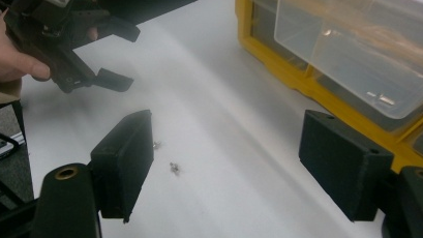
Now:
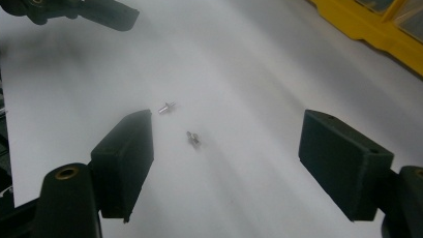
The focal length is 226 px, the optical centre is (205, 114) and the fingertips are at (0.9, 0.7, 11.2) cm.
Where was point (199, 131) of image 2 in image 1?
[179, 162]
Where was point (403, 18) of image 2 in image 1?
[317, 75]
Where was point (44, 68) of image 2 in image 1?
[59, 118]
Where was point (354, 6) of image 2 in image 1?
[287, 66]
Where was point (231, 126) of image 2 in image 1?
[202, 157]
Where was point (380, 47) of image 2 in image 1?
[307, 94]
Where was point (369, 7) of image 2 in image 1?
[297, 67]
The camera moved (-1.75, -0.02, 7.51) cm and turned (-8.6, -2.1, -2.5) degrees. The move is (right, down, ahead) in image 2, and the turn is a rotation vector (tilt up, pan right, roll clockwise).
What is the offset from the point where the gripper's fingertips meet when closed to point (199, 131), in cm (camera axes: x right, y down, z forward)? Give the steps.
Same point in image 1: (179, 162)
Lens distortion: small, but the parallax is too slight for a reliable depth
Depth ~ 19.9 cm
Right of the camera = (x - centre x) * depth / focal length = (199 - 205) * 19.9 / 226 = -0.5 cm
Down from the camera = (y - centre y) * depth / focal length = (131 - 114) * 19.9 / 226 = 1.5 cm
Offset = (right, down, depth) - fingertips = (-0.5, 1.5, 19.9) - (0.9, 0.7, 11.2) = (-1.4, 0.8, 8.7) cm
Between the fingers? no
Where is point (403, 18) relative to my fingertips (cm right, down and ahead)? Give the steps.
Same point in image 1: (317, 75)
Lens distortion: small
With the camera's turn undone = (317, 75) rotated by (8.6, 2.1, 2.5) degrees = (334, 43)
Disparity in x = 334 - 403 = -69 px
Pixels from centre = 334 - 205 = 129 px
Depth = (focal length * move right - pixels from centre * move ahead) / disparity = (226 * (-1.75) - 129 * 7.51) / (-69) = (-395.5 - 968.79) / (-69) = -1364.29 / (-69) = 19.8 cm
Right of the camera ~ 17.6 cm
Down from the camera ~ -8.5 cm
Offset = (right, down, depth) - fingertips = (17.6, -8.5, 19.8) - (0.9, 0.7, 11.2) = (16.7, -9.2, 8.6) cm
Between the fingers? no
